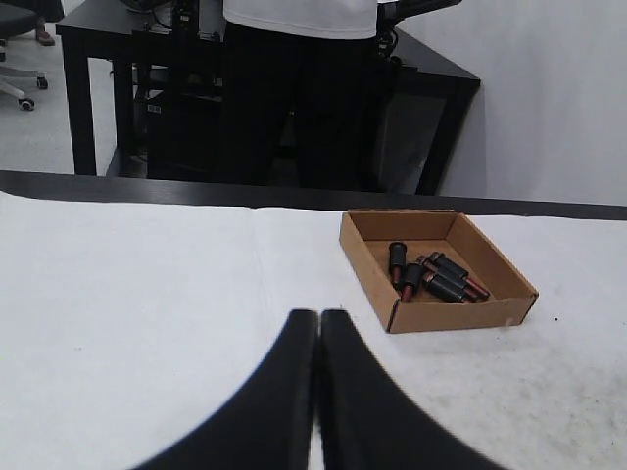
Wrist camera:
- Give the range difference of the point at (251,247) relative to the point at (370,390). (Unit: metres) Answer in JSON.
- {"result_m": 0.45}
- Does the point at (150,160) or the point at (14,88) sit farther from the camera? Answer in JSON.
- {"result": "point at (14,88)"}
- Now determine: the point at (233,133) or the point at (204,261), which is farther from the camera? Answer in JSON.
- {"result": "point at (233,133)"}
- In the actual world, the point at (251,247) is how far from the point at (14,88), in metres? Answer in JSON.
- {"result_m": 2.52}
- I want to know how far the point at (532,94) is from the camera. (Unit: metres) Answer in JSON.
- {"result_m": 1.29}
